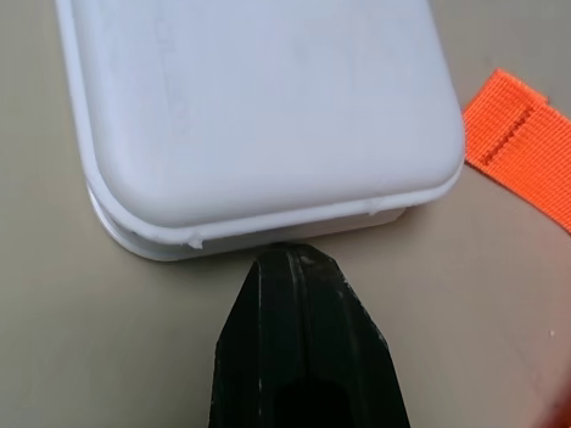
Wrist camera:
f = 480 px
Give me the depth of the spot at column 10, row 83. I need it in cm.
11.4 centimeters

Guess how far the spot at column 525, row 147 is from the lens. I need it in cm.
14.7 centimeters

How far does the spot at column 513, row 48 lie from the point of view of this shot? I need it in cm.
17.2 centimeters

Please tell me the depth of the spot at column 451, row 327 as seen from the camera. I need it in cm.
13.5 centimeters

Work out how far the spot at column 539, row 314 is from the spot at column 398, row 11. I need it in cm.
9.7 centimeters

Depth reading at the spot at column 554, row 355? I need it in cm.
14.3 centimeters

